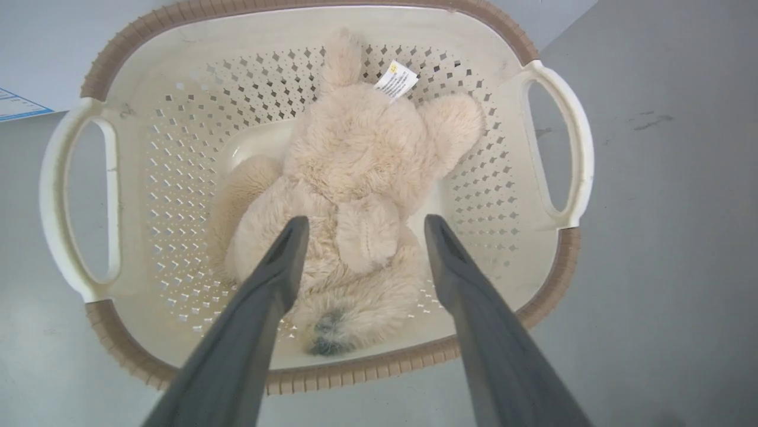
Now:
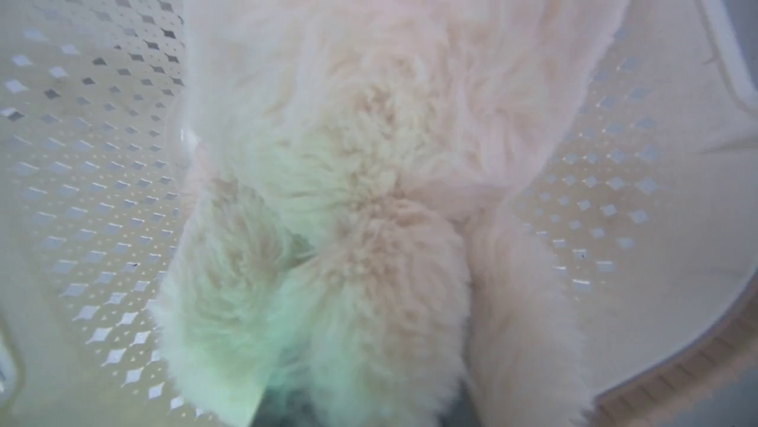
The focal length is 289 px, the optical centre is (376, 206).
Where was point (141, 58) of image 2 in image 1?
[235, 103]
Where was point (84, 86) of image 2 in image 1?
[197, 109]
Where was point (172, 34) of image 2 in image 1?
[261, 97]
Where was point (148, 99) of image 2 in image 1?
[223, 127]
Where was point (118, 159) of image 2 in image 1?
[192, 159]
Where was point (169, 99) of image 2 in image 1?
[235, 131]
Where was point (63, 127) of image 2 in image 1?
[175, 129]
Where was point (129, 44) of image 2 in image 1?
[236, 94]
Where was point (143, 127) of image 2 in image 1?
[212, 143]
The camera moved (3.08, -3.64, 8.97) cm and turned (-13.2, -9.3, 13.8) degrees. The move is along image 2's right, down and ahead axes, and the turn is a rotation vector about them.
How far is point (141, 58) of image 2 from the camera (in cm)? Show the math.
Match in image 1: (235, 103)
Lens distortion: too large to triangulate
Depth by eye ≈ 17.3 cm
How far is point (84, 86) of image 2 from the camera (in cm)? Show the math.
Match in image 1: (197, 109)
Lens distortion: too large to triangulate
Depth by eye ≈ 15.8 cm
